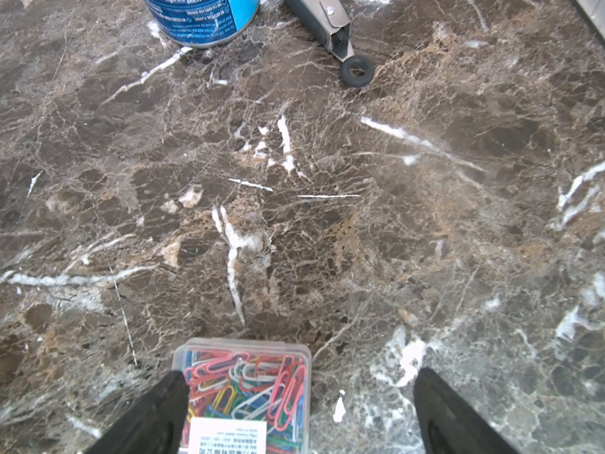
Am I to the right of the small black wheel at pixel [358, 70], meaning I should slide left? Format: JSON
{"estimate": false}
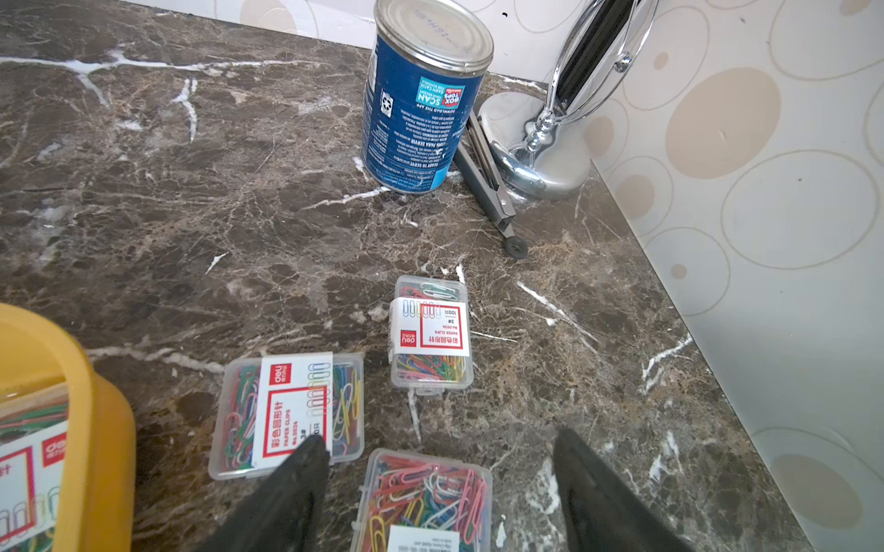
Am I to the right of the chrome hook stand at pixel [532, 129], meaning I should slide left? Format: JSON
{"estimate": false}
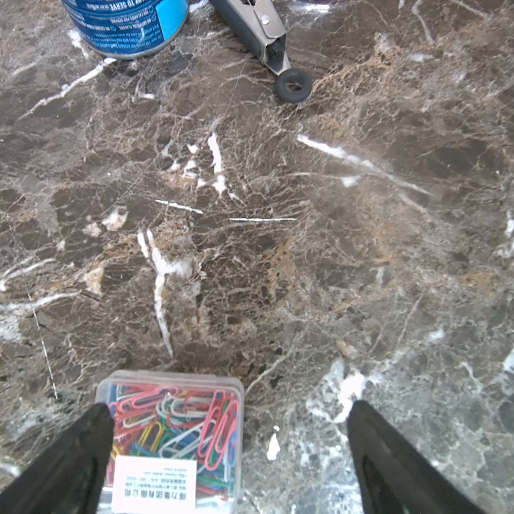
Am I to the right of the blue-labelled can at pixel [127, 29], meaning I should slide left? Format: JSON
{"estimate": true}
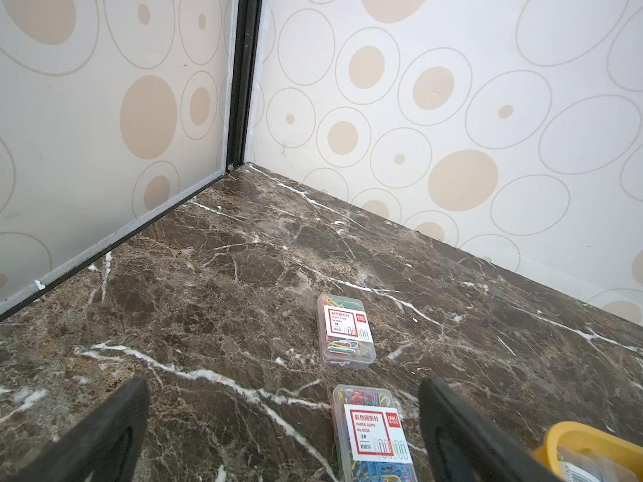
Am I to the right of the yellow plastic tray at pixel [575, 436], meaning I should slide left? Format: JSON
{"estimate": false}
